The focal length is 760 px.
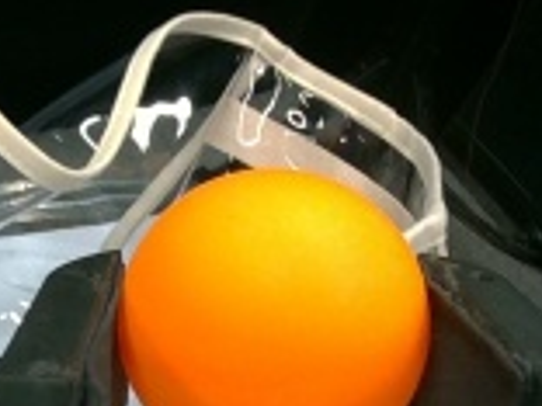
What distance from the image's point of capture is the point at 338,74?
1.606 m

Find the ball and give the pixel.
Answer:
[276,320]

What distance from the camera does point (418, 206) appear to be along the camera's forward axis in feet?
1.055

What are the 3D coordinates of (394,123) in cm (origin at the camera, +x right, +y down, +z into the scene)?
(5.3, -3.4, 34.0)

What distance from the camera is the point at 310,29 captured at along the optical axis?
1545 mm

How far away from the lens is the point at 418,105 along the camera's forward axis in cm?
147.7

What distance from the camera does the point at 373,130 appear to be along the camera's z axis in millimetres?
339

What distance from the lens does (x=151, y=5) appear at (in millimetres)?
1324

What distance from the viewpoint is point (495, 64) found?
148.4 cm

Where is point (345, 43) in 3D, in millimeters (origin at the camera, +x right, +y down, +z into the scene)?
(146, -318, 1569)

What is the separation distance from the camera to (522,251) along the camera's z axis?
1626mm
